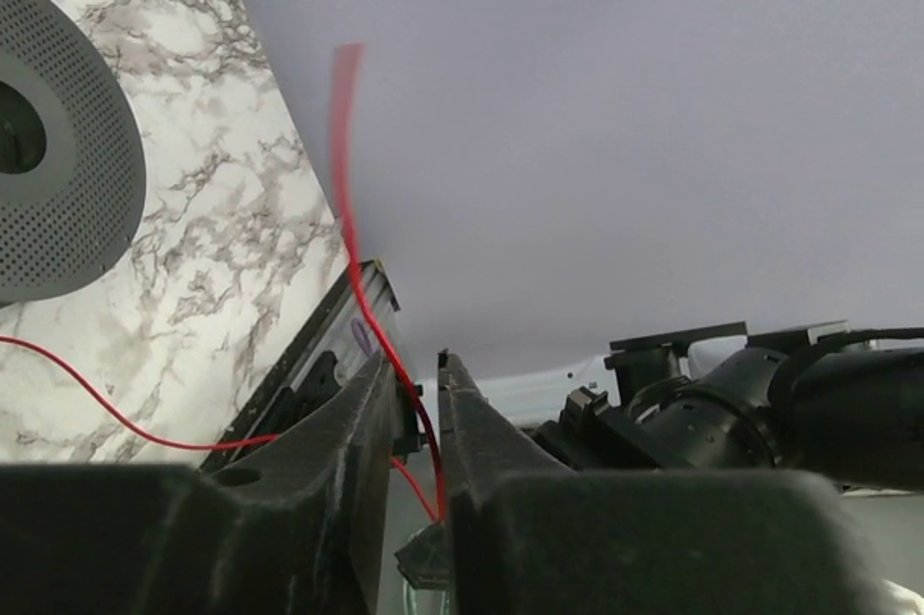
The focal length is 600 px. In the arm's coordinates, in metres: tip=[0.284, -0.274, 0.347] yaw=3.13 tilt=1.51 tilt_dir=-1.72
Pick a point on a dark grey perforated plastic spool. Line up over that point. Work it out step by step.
Dark grey perforated plastic spool: pixel (35, 235)
Going straight down, the gripper lands: left of the picture
Error right in the picture: about 0.038 m
Error up in the picture: about 0.138 m
Picture right, in the arm's axes = (cos(yaw), sin(yaw)) = (cos(3.13), sin(3.13)) = (-1.000, 0.012)
Picture up, in the arm's axes = (-sin(yaw), cos(yaw)) = (-0.012, -1.000)
Move = error right * picture right + error up * picture up = 0.038 * (-1.000, 0.012) + 0.138 * (-0.012, -1.000) = (-0.040, -0.138) m
Target = tip + move = (0.284, -0.274) + (-0.040, -0.138) = (0.244, -0.412) m
Distance to move = sqrt((-0.040)^2 + (-0.138)^2) = 0.144 m
Lined up to begin with (within 0.02 m)? 0.144 >= 0.02, so no
